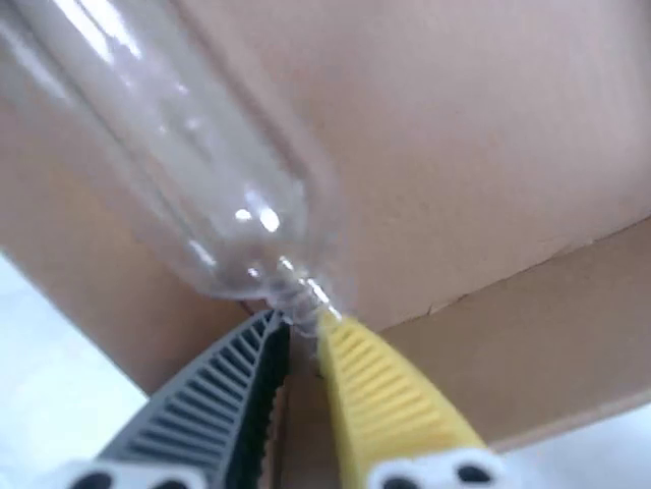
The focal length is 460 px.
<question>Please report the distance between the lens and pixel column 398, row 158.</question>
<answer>13.3 cm</answer>
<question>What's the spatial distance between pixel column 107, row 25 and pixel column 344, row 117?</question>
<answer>7.0 cm</answer>
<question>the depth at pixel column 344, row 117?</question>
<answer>12.9 cm</answer>
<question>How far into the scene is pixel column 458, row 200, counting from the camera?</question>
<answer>13.7 cm</answer>
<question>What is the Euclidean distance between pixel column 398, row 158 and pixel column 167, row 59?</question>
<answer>7.2 cm</answer>
